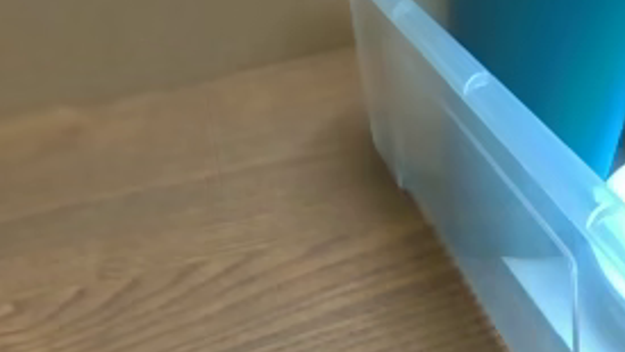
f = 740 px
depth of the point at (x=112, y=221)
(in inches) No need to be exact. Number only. 17
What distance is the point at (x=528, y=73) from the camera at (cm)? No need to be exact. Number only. 31
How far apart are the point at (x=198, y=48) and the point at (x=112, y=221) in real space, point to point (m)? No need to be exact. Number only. 0.21
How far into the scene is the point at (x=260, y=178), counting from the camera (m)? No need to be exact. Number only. 0.46
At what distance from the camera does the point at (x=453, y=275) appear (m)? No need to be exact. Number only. 0.37
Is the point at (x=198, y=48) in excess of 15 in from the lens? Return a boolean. True
